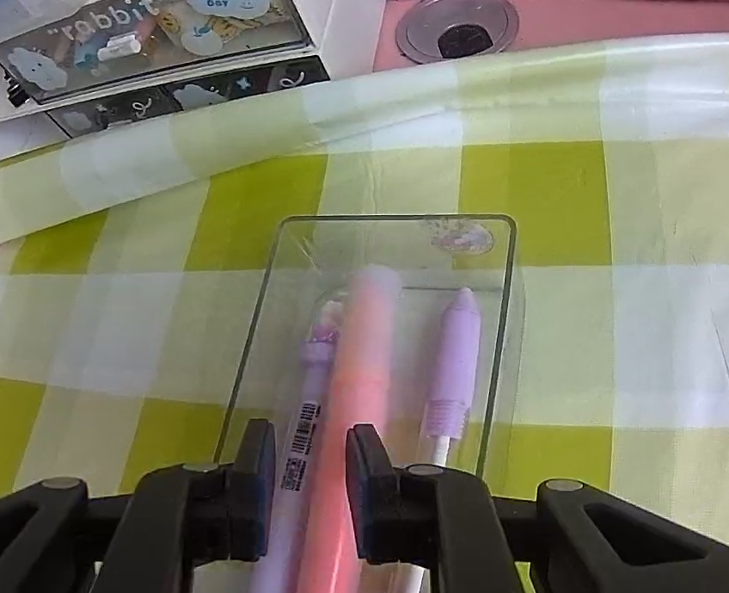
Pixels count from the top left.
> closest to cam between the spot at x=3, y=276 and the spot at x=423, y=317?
Closer: the spot at x=423, y=317
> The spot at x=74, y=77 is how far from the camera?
Close to 24.8 cm.
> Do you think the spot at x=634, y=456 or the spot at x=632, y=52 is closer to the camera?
The spot at x=634, y=456 is in front.
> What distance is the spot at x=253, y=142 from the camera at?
Somewhere near 23.7 cm.
